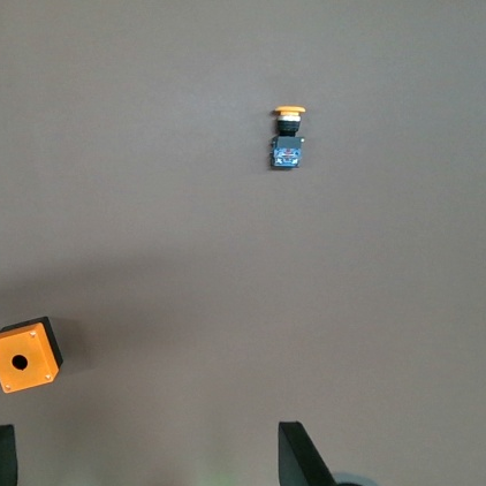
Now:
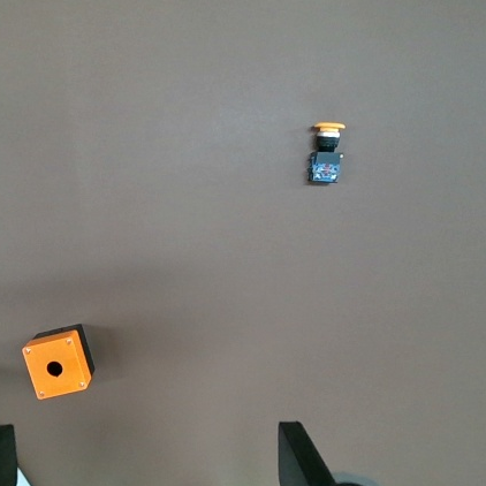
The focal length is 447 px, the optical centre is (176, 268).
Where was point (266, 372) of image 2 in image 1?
[234, 359]
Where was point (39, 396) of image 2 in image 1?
[6, 390]
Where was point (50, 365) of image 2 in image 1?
[15, 359]
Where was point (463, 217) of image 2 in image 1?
[426, 199]
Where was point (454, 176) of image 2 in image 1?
[416, 158]
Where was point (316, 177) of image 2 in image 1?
[277, 162]
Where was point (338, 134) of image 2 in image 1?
[298, 117]
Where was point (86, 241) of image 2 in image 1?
[49, 232]
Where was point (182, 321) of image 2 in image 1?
[148, 311]
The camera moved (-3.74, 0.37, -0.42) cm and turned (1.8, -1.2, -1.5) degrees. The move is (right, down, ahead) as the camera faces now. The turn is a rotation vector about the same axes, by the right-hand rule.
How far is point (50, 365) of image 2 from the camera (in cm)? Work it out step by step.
Same point in image 1: (15, 359)
Lens distortion: small
Corrected for the turn = (15, 359) rotated by (-1.8, 1.2, 1.5) degrees = (22, 369)
Disparity in x = 22 - 50 = -28 px
Pixels from centre = 22 - 176 = -154 px
Depth = (focal length · move right - pixels from centre · move ahead) / disparity = (447 · (-3.74) - (-154) · (-0.42)) / (-28) = (-1671.78 - 64.68) / (-28) = -1736.46 / (-28) = 62.0 cm
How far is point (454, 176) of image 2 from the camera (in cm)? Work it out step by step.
Same point in image 1: (416, 158)
Lens distortion: small
Corrected for the turn = (416, 158) rotated by (-1.8, 1.2, 1.5) degrees = (429, 178)
Disparity in x = 429 - 454 = -25 px
Pixels from centre = 429 - 176 = 253 px
Depth = (focal length · move right - pixels from centre · move ahead) / disparity = (447 · (-3.74) - 253 · (-0.42)) / (-25) = (-1671.78 - (-106.26)) / (-25) = -1565.52 / (-25) = 62.6 cm
